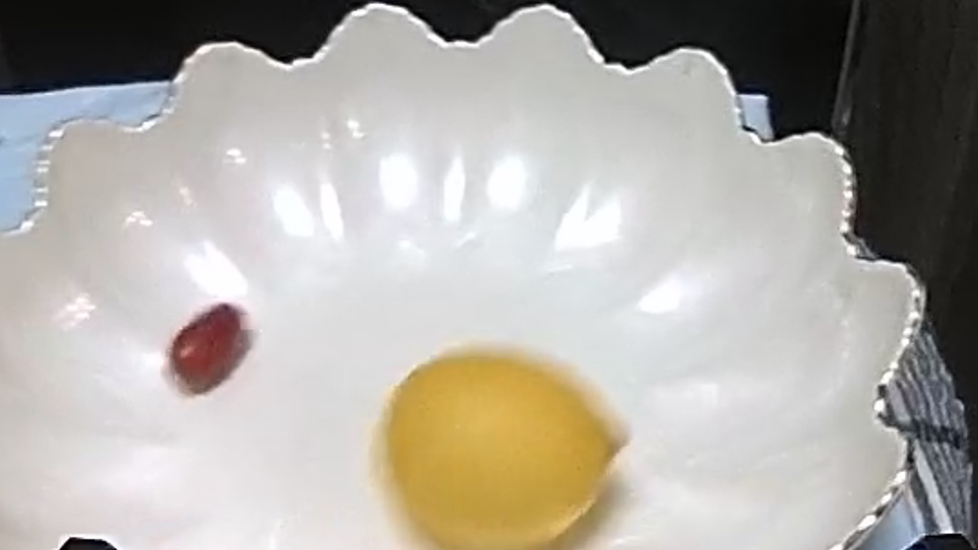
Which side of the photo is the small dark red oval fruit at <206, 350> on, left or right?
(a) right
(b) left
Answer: (b)
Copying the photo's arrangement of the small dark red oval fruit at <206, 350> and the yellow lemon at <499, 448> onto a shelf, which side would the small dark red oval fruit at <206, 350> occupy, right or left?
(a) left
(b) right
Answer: (a)
